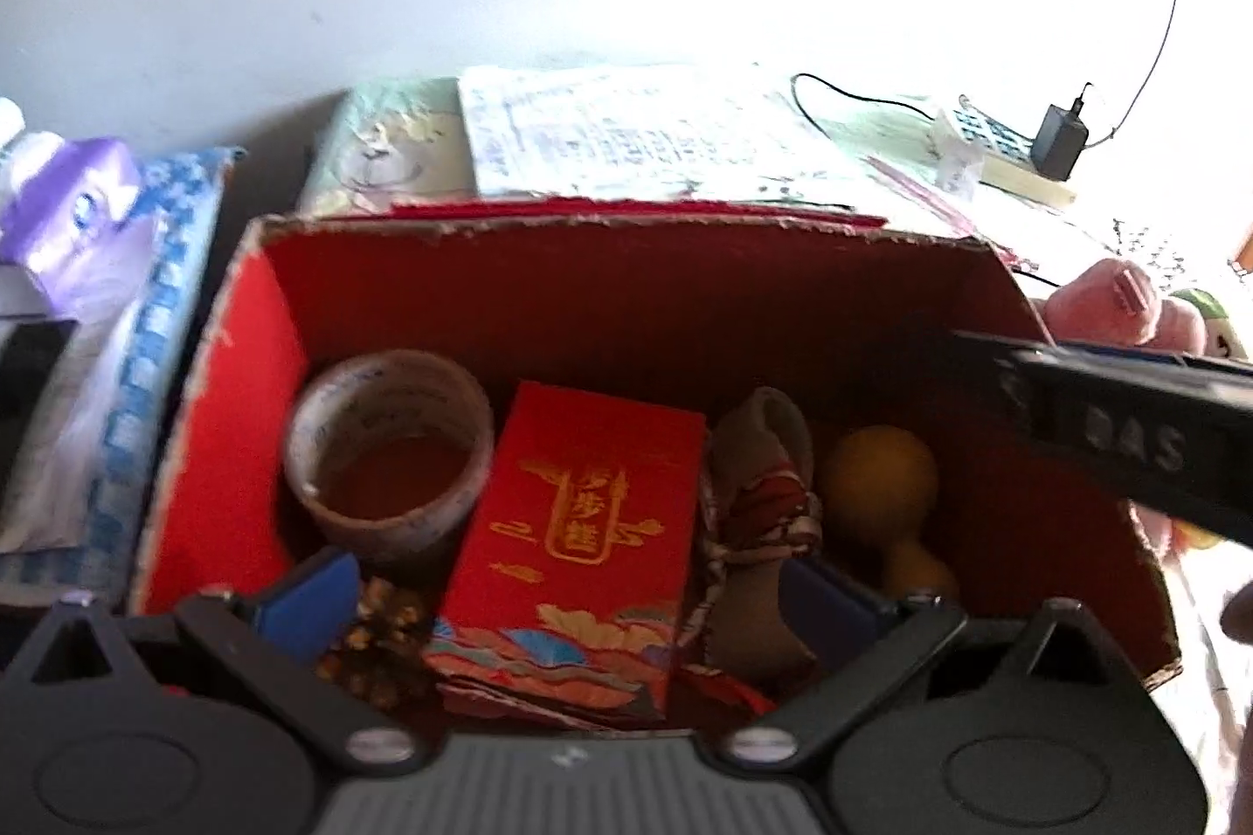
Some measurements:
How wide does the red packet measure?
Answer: The width of the red packet is 7.9 centimetres.
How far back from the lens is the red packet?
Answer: The picture puts the red packet at a depth of 21.3 centimetres.
